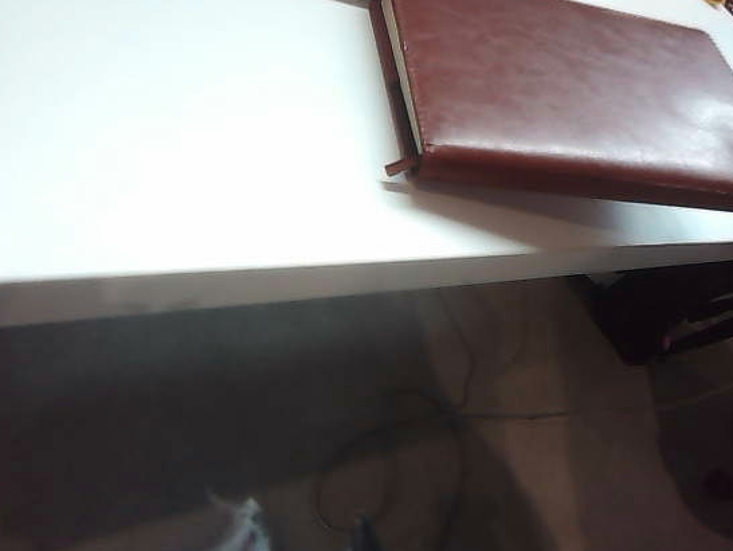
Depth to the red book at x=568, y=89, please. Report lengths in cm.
30.9 centimeters
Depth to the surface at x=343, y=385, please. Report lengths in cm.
108.4 centimeters
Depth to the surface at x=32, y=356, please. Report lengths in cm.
87.2 centimeters
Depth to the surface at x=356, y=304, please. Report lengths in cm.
120.4 centimeters
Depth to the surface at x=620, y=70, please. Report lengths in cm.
33.6 centimeters
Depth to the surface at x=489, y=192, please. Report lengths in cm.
30.1 centimeters
